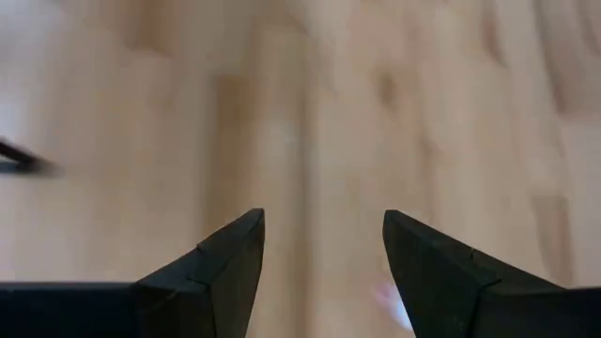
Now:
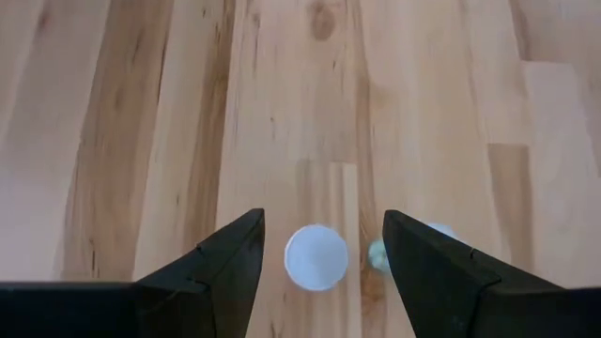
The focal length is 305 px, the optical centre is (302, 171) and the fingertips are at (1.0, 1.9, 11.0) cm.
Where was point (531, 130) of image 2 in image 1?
[569, 182]
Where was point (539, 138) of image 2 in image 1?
[576, 191]
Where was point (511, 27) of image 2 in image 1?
[547, 89]
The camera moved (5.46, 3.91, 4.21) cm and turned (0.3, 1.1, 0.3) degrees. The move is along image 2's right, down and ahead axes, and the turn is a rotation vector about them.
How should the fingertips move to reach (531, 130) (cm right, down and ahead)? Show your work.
Match in image 1: (569, 182)
Lens distortion: small
Corrected for the turn = (569, 182) rotated by (-0.3, -1.1, -0.3) degrees = (559, 182)
Disparity in y = 182 - 130 = 52 px
Pixels from centre = 182 - 171 = 11 px
Depth = (focal length * move down - pixels from centre * move ahead) / disparity = (305 * 3.91 - 11 * 4.21) / 52 = (1192.55 - 46.31) / 52 = 1146.24 / 52 = 22.0 cm
Right of the camera ≈ 16.7 cm
Down from the camera ≈ -3.0 cm
From the fingertips = (right, down, depth) - fingertips = (16.7, -3.0, 22.0) - (1.0, 1.9, 11.0) = (15.7, -4.9, 11.0) cm
Between the fingers? no
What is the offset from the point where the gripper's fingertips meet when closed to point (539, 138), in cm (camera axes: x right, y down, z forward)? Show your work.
Match in image 1: (576, 191)
Lens distortion: small
Corrected for the turn = (576, 191) rotated by (-0.3, -1.1, -0.3) degrees = (566, 191)
Disparity in y = 191 - 138 = 53 px
Pixels from centre = 191 - 171 = 20 px
Depth = (focal length * move down - pixels from centre * move ahead) / disparity = (305 * 3.91 - 20 * 4.21) / 53 = (1192.55 - 84.2) / 53 = 1108.35 / 53 = 20.9 cm
Right of the camera ≈ 16.5 cm
Down from the camera ≈ -2.3 cm
From the fingertips = (right, down, depth) - fingertips = (16.5, -2.3, 20.9) - (1.0, 1.9, 11.0) = (15.5, -4.2, 9.9) cm
Between the fingers? no
